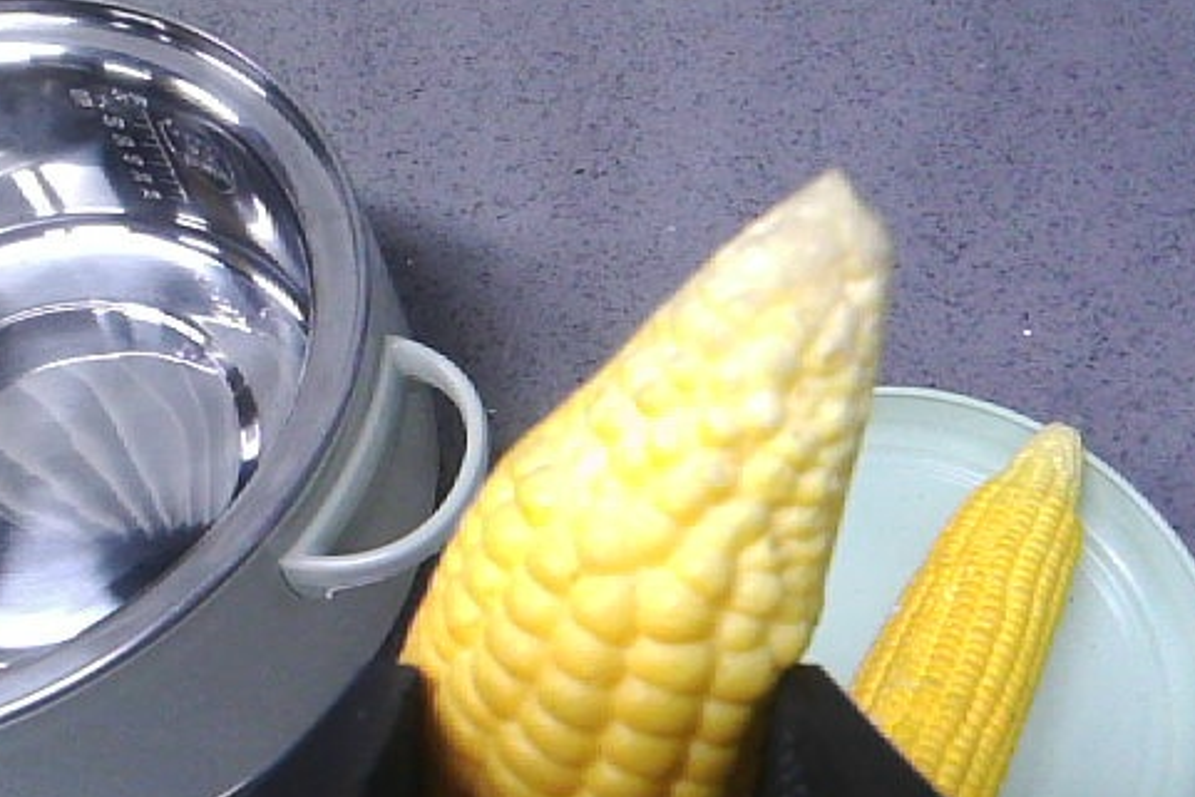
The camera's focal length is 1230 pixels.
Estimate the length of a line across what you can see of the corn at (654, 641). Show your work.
True size ≈ 3.3 cm
Opposite edges: (436, 575), (773, 678)
Size in the image = √((773 − 436)² + (678 − 575)²) = 352 px
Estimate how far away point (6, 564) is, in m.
0.412
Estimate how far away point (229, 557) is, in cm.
30.5
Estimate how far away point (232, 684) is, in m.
0.340
